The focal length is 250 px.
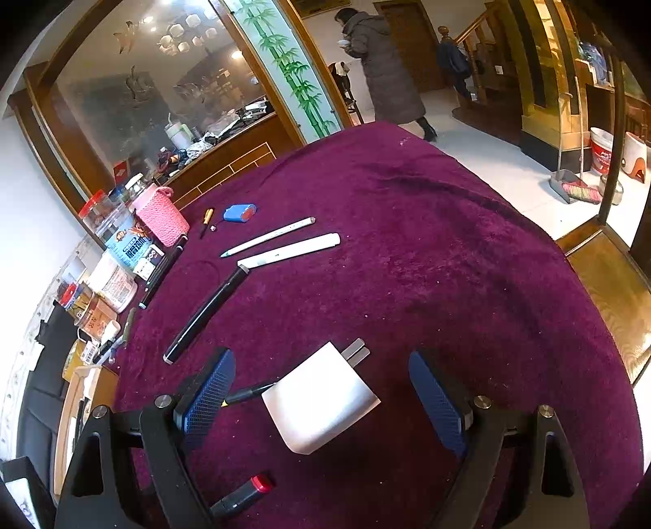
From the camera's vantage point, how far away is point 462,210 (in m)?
0.201

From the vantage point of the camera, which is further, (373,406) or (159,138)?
(159,138)

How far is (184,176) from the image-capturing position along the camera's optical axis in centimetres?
102.7

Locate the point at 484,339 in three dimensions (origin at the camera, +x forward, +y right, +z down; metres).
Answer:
(0.130, 0.103, 0.037)

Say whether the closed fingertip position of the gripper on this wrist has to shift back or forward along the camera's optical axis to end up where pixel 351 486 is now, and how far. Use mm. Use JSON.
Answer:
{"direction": "back", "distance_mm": 23}

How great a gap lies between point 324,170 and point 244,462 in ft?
1.378

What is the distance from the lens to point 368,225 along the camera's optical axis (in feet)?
0.835

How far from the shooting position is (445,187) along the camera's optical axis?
229mm

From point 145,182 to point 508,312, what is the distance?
2.030 feet

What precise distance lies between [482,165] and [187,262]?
6.506 ft

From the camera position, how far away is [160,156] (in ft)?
3.442

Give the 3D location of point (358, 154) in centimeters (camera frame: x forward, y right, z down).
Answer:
(39.2, 6.5, -21.8)

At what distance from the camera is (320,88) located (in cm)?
97.5

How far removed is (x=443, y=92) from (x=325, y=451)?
5.037 meters

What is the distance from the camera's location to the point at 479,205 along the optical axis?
19.3cm

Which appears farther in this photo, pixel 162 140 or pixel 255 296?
pixel 162 140

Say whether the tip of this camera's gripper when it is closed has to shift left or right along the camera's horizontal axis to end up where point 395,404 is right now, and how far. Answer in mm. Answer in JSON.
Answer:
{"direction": "right", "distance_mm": 43}

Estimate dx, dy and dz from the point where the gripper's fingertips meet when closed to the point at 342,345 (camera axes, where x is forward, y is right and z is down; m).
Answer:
(0.047, 0.014, 0.010)

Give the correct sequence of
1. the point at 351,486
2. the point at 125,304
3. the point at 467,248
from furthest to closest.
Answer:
the point at 125,304 → the point at 467,248 → the point at 351,486

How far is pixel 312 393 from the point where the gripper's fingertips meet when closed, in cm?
2.8

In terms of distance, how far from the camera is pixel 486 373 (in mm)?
117

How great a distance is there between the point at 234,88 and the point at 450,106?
310.5cm

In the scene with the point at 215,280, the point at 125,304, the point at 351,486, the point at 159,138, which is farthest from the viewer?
the point at 159,138

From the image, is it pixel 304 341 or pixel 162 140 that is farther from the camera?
pixel 162 140

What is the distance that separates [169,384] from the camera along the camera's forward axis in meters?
0.221

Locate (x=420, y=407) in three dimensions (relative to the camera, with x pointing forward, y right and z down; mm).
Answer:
(124, 58, 74)

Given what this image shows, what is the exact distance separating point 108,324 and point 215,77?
123.2cm
